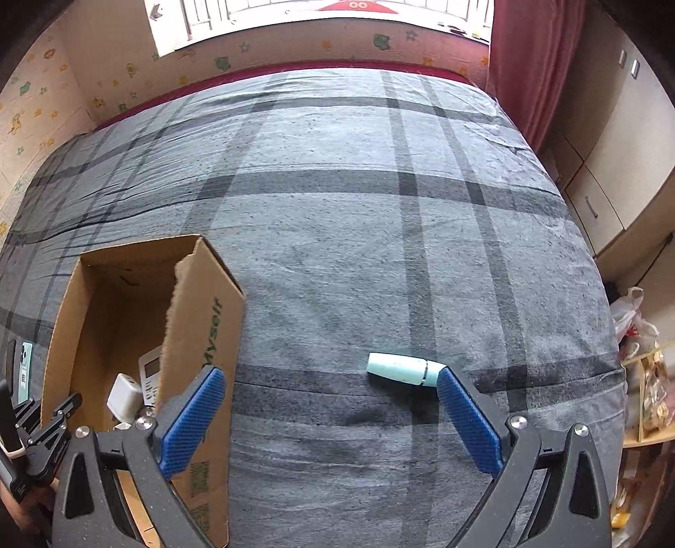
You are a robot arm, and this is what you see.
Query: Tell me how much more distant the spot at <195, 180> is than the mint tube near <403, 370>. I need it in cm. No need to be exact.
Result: 16 cm
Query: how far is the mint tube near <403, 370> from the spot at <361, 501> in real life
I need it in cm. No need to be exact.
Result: 14 cm
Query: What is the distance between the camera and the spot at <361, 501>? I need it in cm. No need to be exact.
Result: 19 cm
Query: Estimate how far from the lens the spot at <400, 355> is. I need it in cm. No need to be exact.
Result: 24 cm
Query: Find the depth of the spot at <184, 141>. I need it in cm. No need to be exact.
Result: 47 cm
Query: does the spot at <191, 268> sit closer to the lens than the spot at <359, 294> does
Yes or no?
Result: yes
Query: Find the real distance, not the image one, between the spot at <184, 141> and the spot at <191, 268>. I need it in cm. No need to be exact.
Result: 51 cm
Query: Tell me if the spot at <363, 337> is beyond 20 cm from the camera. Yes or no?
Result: yes
